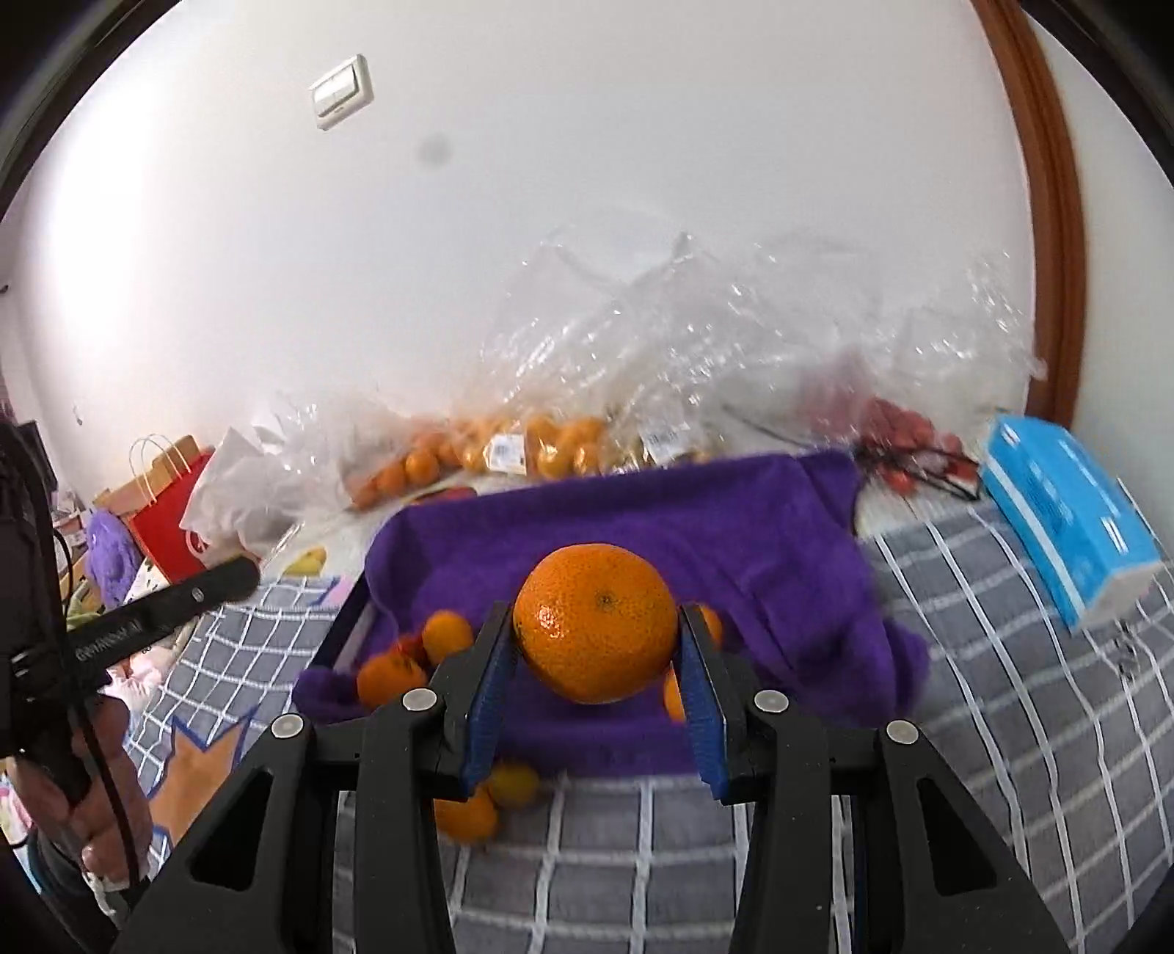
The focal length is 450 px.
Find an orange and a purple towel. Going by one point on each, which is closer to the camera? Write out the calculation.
Orange: at (593, 610), depth ≈ 10.1 cm
Purple towel: at (752, 538), depth ≈ 29.6 cm
Comparison: 10.1 < 29.6
Answer: orange
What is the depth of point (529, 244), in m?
0.412
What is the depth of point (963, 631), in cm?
18.7
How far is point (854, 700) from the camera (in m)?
0.154
